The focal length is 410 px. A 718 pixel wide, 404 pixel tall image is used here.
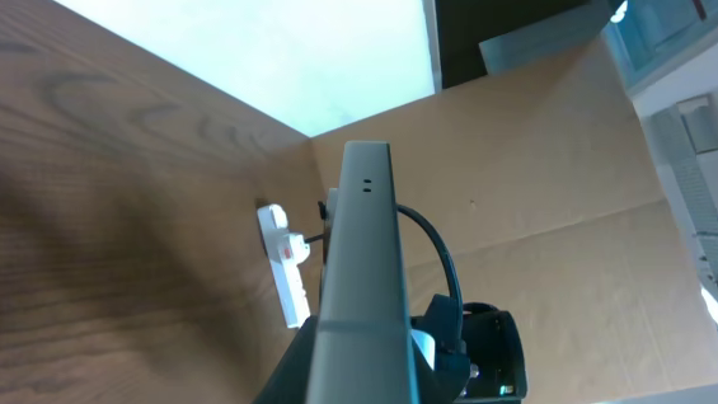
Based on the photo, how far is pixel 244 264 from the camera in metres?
0.61

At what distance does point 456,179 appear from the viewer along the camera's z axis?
40.04 inches

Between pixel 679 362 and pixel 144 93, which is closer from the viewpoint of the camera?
pixel 144 93

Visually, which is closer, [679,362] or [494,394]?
[494,394]

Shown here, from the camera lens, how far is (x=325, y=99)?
0.87m

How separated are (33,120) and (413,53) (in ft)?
1.99

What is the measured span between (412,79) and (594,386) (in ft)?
2.64

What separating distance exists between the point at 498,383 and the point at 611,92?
2.985 ft

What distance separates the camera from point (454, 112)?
102.0 cm

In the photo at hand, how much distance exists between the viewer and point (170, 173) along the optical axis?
0.50 metres

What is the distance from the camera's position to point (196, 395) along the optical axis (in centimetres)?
43.3

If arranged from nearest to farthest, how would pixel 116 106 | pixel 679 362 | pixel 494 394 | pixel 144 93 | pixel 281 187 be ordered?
pixel 494 394, pixel 116 106, pixel 144 93, pixel 281 187, pixel 679 362

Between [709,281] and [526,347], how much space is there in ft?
9.99

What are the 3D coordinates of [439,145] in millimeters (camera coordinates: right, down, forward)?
(199, -141, 1028)

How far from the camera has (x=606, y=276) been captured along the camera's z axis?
3.088 feet

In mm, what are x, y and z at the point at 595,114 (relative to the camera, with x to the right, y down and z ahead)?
(541, -200, 941)

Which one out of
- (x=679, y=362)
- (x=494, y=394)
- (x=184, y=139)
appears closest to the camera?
(x=494, y=394)

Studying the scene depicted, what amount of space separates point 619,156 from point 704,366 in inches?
18.94

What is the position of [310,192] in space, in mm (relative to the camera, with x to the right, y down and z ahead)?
(-118, -24, 1011)

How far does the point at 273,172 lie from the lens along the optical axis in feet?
2.69

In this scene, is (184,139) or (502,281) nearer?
(184,139)

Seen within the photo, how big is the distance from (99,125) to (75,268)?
0.15 meters

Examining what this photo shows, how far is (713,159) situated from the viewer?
285.3 centimetres
